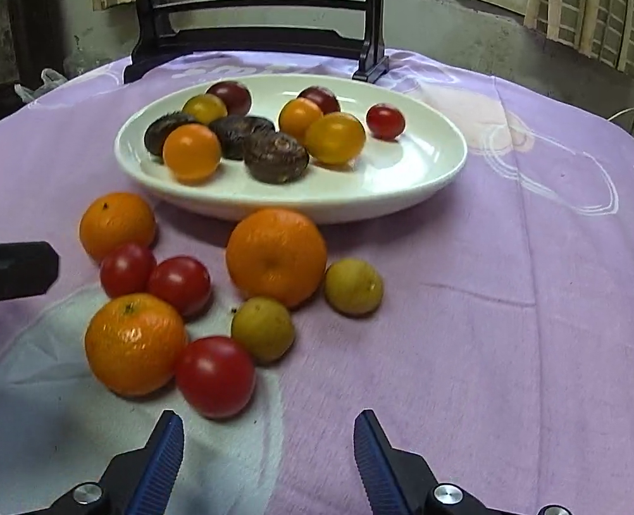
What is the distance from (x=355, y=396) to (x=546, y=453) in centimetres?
9.0

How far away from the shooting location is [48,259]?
108 millimetres

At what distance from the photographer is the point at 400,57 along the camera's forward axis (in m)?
0.54

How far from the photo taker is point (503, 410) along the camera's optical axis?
0.15m

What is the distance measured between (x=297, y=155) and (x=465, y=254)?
0.390 feet

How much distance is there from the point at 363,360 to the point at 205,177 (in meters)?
0.16

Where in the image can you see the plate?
[426,178]

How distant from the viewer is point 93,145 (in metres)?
0.32

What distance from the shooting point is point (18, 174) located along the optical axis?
0.29 metres

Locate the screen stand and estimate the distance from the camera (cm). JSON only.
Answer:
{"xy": [255, 42], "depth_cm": 48.5}

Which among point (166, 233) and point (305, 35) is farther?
point (305, 35)

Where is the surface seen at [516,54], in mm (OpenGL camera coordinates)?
(548, 566, -855)

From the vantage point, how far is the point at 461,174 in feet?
0.95

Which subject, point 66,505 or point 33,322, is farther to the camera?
point 33,322

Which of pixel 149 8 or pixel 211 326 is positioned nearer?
pixel 211 326

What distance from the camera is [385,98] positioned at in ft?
1.13

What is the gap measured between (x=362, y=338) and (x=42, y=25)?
5.635 ft

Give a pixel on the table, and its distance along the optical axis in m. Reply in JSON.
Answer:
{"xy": [553, 333], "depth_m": 0.178}

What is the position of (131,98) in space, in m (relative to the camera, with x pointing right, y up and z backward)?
(-0.211, 0.199, -0.401)

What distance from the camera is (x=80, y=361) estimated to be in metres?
0.15
